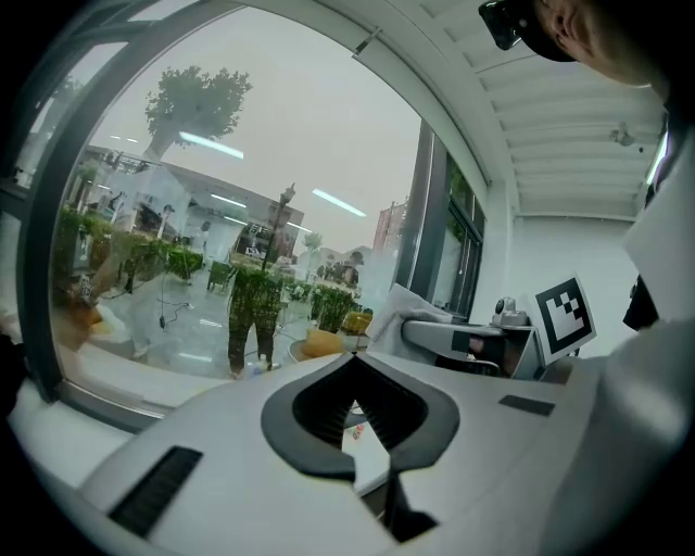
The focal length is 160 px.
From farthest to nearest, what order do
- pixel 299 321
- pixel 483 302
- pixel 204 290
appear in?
pixel 483 302
pixel 299 321
pixel 204 290

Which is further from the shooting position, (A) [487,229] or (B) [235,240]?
(A) [487,229]

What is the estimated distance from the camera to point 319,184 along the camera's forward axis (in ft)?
2.638

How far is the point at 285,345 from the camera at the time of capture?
736 millimetres

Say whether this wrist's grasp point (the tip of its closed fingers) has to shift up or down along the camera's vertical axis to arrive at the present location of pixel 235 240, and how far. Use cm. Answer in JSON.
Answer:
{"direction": "up", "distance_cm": 19.2}

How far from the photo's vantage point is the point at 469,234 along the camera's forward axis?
1.243m

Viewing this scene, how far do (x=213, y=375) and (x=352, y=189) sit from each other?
1226 mm

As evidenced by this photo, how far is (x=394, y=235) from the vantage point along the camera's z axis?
1036 mm

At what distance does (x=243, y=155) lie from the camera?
57.1 cm

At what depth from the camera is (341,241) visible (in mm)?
898

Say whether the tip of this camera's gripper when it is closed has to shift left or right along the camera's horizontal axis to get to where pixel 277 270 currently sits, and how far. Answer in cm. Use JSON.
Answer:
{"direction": "left", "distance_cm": 34.1}

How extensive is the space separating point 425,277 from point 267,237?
0.831 m

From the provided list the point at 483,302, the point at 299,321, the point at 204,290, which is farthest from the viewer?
the point at 483,302

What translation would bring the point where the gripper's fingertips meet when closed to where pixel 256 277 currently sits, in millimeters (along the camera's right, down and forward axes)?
(-418, -34, 550)

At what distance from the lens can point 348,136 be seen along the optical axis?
834 mm

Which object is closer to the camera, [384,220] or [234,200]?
[234,200]

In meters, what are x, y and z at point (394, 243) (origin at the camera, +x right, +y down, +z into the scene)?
(0.290, -0.192, 1.038)

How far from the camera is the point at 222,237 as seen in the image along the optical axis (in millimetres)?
573

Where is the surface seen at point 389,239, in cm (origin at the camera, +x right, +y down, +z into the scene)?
(25.0, -21.6, 102.1)

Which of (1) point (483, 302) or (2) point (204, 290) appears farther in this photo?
(1) point (483, 302)

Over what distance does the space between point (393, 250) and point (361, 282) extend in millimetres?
311

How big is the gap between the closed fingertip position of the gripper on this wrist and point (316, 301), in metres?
0.745

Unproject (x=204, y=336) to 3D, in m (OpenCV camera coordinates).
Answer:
(-0.638, 0.277, 0.550)

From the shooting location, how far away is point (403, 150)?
1.047 meters

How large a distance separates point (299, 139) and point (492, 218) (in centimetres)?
187.5

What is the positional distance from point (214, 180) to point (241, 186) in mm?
121

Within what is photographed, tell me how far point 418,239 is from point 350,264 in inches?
17.57
